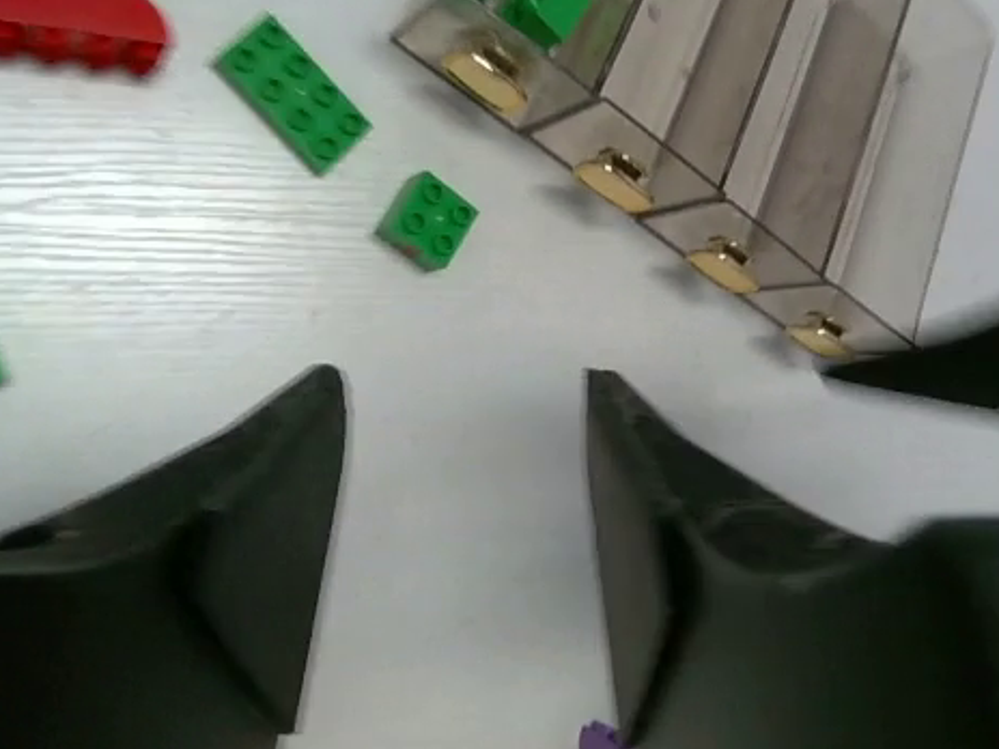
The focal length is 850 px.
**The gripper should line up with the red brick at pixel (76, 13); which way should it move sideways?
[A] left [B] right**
[A]

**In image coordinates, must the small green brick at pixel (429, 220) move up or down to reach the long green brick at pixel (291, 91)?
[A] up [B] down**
[A]

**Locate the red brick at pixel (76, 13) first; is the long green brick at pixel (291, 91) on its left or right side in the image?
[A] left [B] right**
[B]

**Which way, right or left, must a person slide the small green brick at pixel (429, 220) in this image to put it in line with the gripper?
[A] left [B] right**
[B]

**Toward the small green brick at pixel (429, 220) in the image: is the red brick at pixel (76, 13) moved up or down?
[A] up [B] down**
[B]

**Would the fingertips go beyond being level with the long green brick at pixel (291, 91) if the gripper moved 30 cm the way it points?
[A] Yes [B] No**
[A]

